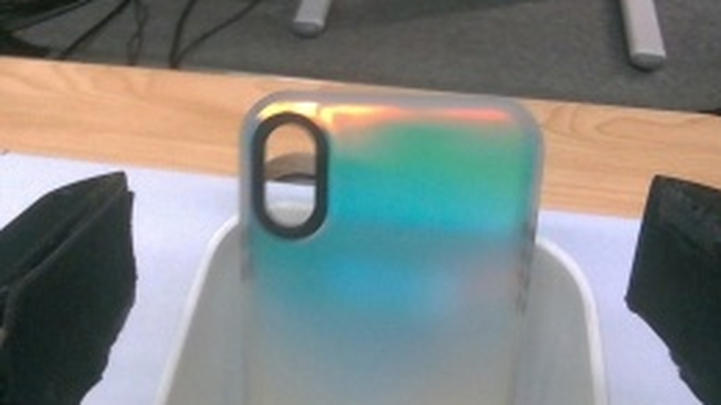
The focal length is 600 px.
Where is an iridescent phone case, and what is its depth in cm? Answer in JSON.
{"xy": [384, 270], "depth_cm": 15.0}
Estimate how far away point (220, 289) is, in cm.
15.9
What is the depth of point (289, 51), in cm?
139.6
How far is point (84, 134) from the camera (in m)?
0.350
